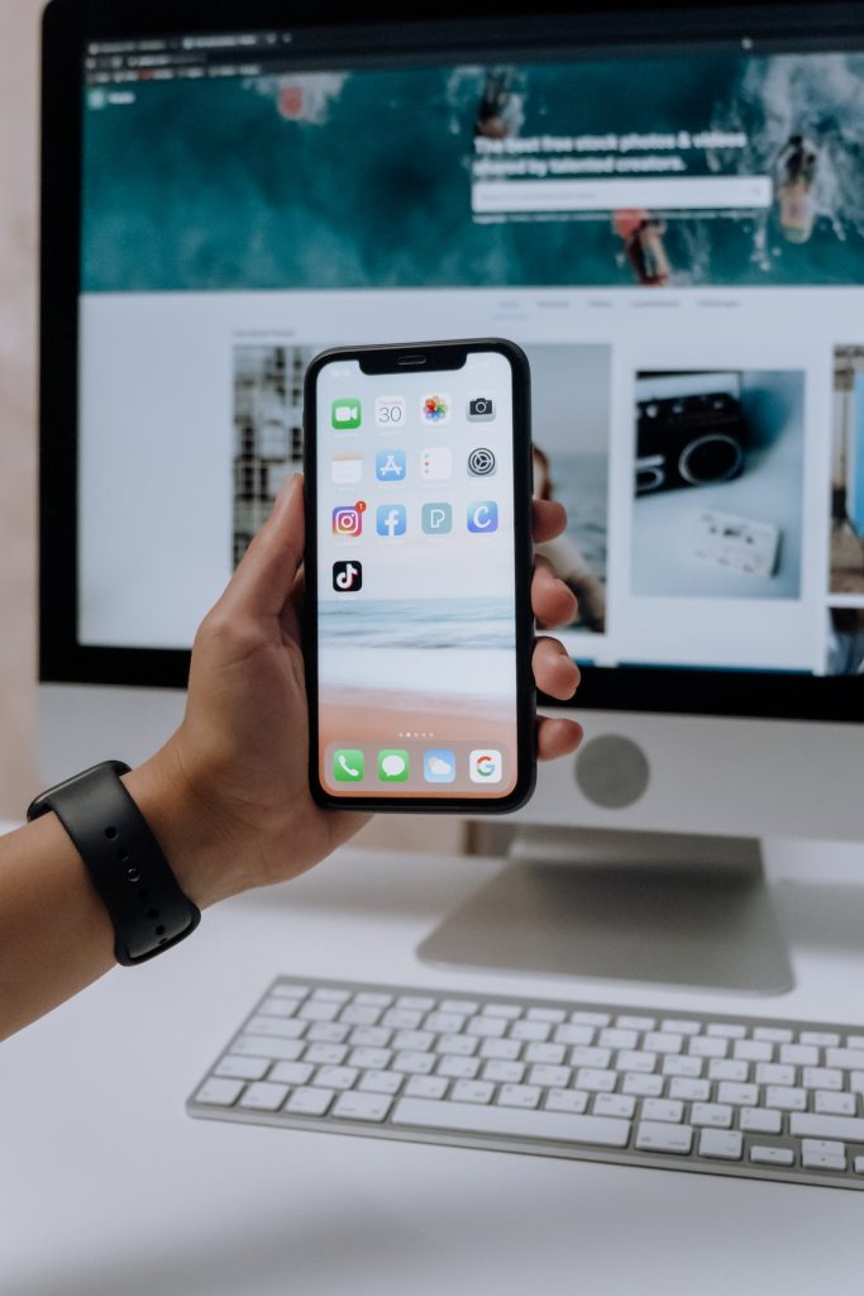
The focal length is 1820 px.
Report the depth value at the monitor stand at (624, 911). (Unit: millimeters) The monitor stand at (624, 911) sits about 885 mm away.
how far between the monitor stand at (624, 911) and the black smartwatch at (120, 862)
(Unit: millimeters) 307 mm or so.
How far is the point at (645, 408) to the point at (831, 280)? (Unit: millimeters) I get 99 mm.
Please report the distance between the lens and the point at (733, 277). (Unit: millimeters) About 815 mm.
